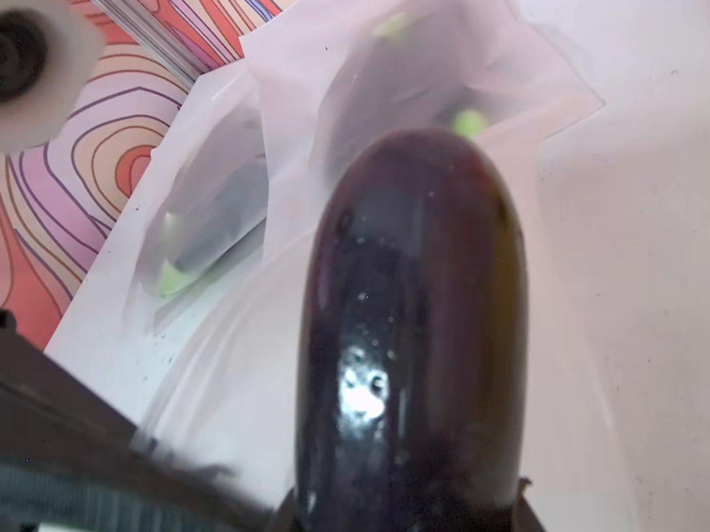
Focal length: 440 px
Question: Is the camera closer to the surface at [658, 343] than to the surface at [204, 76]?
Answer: yep

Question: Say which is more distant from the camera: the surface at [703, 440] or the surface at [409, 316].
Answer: the surface at [703, 440]

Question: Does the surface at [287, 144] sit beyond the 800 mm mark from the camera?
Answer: nope

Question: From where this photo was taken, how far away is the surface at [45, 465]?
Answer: roughly 88 mm

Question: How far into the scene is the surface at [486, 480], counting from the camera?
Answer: roughly 74 mm

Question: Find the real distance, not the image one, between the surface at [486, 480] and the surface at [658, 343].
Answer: roughly 161 mm

